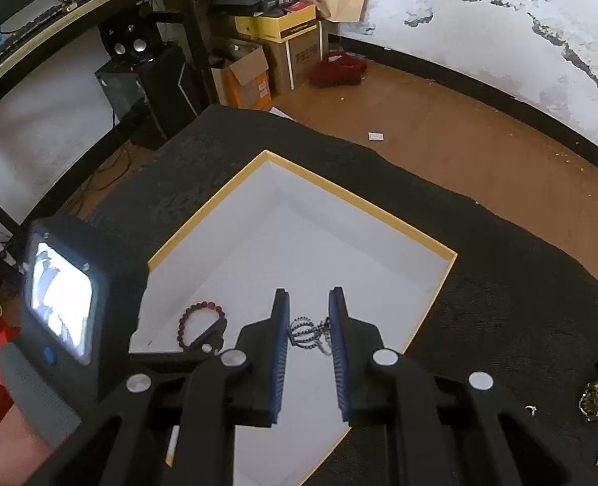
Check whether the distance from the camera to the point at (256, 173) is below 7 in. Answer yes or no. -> No
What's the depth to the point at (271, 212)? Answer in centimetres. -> Approximately 42.6 cm.
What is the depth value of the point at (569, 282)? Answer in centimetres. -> Maybe 33.1 cm.
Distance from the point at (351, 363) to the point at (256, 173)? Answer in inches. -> 12.0 in or so.
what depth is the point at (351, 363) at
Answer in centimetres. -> It's roughly 8.1 cm from the lens.
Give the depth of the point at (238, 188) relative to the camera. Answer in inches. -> The point at (238, 188) sits about 13.6 in away.
